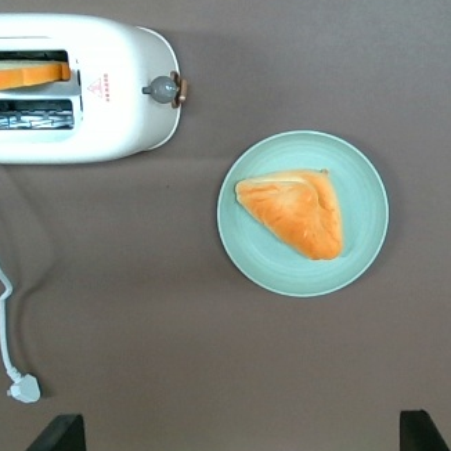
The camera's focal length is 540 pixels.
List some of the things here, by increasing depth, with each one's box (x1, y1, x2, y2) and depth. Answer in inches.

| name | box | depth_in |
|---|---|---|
| triangular bread pastry | [235, 169, 343, 260] | 23.4 |
| light green plate | [217, 130, 389, 297] | 25.6 |

